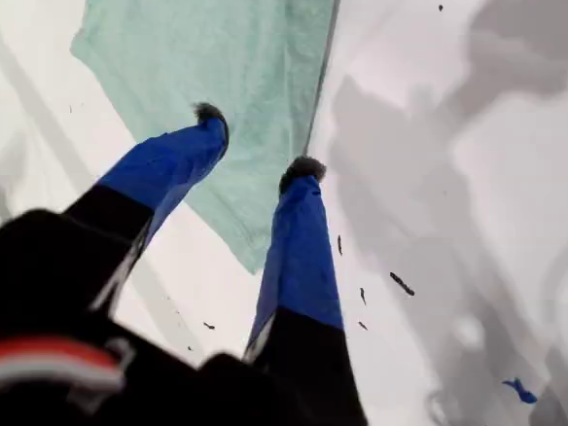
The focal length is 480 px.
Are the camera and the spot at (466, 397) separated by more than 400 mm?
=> no
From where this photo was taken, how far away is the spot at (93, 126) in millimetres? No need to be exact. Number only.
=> 405
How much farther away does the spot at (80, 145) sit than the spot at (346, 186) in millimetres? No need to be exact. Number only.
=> 152
